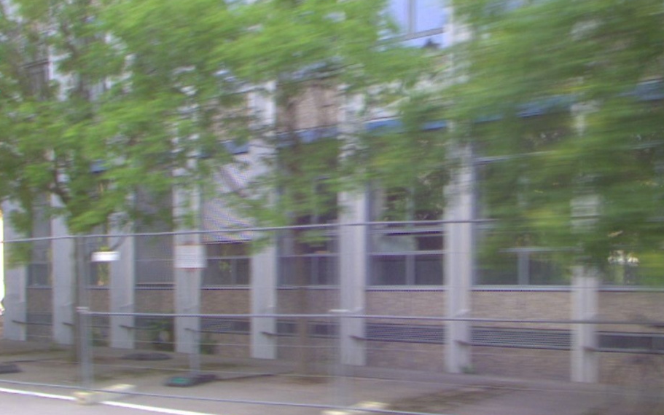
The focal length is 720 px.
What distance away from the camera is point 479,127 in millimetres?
6778

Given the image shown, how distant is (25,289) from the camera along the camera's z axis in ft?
80.8

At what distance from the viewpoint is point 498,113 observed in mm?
5666

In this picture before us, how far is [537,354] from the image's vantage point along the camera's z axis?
46.1ft

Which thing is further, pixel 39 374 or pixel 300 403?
pixel 39 374

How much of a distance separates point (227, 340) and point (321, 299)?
334 cm

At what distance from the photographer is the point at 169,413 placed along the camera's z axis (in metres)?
7.84

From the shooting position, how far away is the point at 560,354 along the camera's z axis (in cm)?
1379

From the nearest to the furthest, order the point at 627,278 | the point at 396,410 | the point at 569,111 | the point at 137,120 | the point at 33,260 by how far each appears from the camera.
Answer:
the point at 569,111, the point at 396,410, the point at 137,120, the point at 33,260, the point at 627,278

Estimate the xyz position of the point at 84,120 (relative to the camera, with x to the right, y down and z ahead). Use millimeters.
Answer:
(-3641, -1209, 11152)

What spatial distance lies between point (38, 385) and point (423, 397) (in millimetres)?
5406

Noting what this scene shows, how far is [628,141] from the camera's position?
507 centimetres

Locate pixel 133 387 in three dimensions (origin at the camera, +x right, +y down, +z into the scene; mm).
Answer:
(-2508, 2216, 9119)

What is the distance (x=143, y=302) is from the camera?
2118 cm

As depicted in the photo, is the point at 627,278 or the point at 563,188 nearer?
the point at 563,188

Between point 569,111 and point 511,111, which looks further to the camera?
point 569,111

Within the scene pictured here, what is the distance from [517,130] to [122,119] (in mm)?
5403

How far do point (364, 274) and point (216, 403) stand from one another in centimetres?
868

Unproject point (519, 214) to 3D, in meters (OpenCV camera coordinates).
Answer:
(1.65, 0.06, 6.19)

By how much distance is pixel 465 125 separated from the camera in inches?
257

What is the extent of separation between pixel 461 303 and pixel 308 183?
256 inches

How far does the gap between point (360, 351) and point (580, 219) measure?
1182cm

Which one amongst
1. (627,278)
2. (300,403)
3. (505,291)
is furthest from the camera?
(505,291)
